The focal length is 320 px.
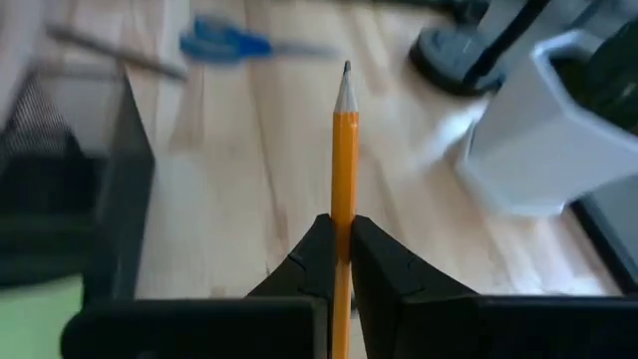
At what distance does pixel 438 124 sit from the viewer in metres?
0.399

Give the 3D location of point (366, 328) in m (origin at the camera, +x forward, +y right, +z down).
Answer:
(0.082, 0.012, 0.038)

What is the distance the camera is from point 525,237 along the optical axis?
0.340 metres

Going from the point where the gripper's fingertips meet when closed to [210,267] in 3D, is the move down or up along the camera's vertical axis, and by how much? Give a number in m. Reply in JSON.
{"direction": "down", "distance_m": 0.051}

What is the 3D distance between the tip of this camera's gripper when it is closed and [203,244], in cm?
18.2

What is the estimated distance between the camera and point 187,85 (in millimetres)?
335

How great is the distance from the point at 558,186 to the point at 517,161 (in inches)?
1.60

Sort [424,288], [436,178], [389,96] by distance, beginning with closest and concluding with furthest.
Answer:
[424,288] → [436,178] → [389,96]

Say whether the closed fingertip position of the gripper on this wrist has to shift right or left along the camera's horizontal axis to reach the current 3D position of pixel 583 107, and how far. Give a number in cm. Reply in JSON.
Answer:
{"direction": "right", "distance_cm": 20.5}

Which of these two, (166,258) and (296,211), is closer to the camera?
(166,258)

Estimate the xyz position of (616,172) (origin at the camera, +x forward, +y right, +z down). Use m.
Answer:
(0.252, 0.234, -0.004)

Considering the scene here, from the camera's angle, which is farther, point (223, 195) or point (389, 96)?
point (389, 96)

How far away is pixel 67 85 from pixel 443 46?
0.423 metres

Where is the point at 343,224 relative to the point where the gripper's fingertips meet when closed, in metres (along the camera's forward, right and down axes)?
(-0.010, -0.003, -0.004)

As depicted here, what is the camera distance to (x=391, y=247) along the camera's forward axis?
0.080 meters

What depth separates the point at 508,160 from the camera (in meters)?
0.302

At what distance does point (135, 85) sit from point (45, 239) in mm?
183

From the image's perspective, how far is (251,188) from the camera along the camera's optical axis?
0.958 ft

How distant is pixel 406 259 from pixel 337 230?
2.7 cm

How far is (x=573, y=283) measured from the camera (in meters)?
0.325

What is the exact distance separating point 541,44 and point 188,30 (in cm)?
36.5

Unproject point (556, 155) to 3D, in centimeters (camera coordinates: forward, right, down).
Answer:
(26.5, 19.7, -1.8)

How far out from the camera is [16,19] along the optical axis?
0.324 metres

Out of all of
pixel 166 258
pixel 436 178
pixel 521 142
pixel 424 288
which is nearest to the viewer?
pixel 424 288

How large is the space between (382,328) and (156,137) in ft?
0.939

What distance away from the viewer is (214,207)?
0.901 ft

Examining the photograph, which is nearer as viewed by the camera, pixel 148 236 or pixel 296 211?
pixel 148 236
